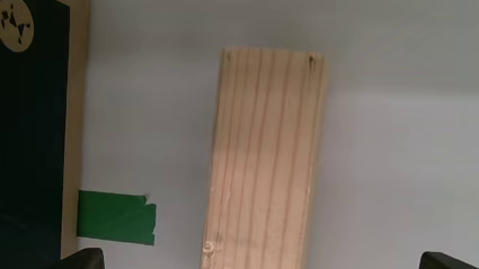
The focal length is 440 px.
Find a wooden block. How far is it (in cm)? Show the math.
Location: (267, 127)
Endpoints: (207, 217), (307, 228)
Apparent span = sqrt((307 - 207)^2 + (228 - 217)^2) = 101 px
Physical span: about 3.7 cm
Depth = focal length * physical span / apparent span = 440 * 3.7 / 101 = 16.1 cm
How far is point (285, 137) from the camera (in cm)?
15.4
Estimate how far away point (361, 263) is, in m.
0.212
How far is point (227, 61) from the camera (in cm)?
15.8
